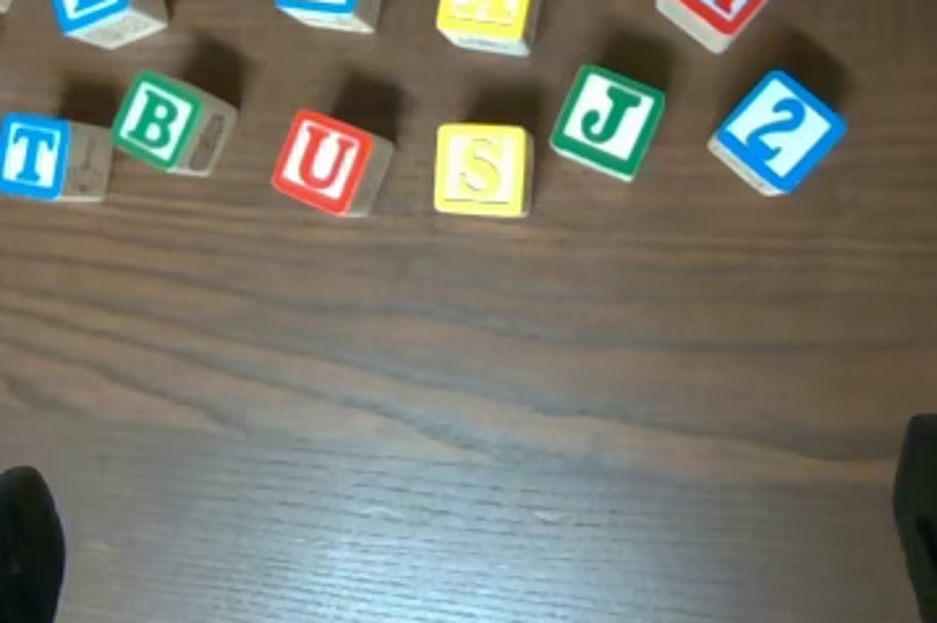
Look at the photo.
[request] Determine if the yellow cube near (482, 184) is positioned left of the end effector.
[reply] no
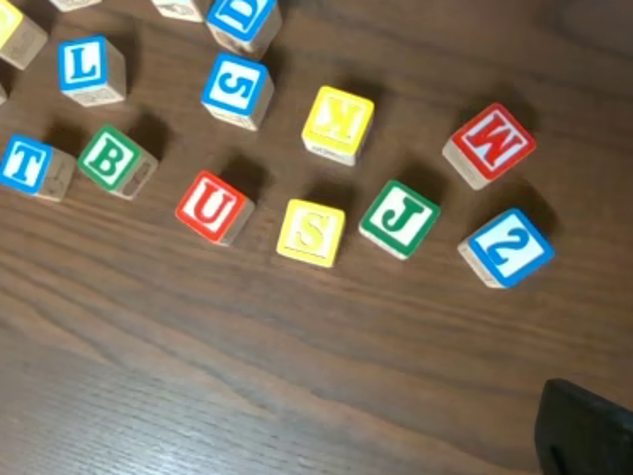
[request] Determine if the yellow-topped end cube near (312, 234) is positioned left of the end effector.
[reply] no
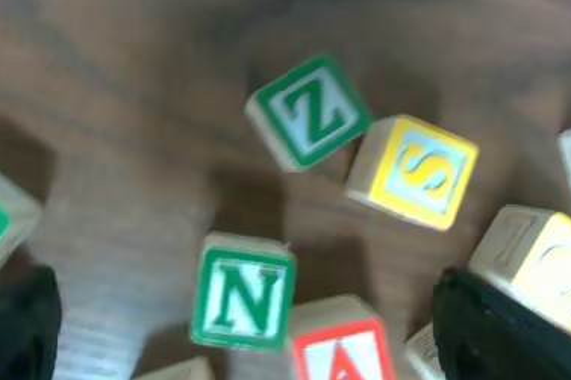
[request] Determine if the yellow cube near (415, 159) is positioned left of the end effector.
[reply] no
